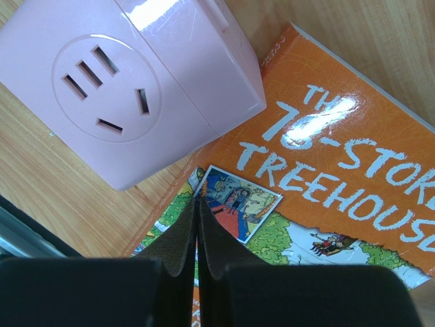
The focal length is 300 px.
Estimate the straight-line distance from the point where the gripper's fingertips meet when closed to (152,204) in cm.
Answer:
4.8

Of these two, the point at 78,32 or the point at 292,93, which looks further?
the point at 292,93

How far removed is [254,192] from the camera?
141mm

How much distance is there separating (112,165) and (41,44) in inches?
1.58

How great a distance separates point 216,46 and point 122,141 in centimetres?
4.0

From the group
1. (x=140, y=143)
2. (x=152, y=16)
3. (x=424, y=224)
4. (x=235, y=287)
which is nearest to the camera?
(x=235, y=287)

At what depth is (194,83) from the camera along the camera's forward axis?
79mm

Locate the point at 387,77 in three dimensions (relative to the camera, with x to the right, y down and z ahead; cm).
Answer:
(7.5, -3.8, 13.4)

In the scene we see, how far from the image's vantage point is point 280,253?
0.161m

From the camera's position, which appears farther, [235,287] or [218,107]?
[218,107]

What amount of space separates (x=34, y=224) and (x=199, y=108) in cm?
19.4

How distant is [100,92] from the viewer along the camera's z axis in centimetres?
8.0

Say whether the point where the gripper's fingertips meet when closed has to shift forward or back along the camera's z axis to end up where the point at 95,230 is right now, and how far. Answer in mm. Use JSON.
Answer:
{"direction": "forward", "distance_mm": 54}

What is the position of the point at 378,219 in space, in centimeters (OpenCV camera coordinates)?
(7.5, 2.6, 14.2)

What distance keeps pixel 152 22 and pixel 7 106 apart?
127mm

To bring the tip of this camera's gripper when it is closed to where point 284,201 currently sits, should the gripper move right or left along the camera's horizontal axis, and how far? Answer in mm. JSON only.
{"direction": "right", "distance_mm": 42}

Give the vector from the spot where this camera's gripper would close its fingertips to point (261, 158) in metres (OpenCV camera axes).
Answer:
(0.030, -0.023, -0.017)

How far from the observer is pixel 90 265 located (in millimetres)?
32

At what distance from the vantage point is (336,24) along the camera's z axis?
0.123 m

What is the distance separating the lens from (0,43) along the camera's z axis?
0.258 ft

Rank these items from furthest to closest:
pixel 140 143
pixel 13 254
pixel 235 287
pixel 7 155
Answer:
pixel 13 254 > pixel 7 155 > pixel 140 143 > pixel 235 287

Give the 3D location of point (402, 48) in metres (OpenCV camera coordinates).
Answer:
(0.077, -0.048, 0.127)

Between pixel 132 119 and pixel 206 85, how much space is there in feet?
0.080

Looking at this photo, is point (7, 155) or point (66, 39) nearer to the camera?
point (66, 39)

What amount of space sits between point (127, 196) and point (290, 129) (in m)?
0.111

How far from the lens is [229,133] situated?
0.126 meters

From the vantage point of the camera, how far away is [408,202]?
5.35 inches
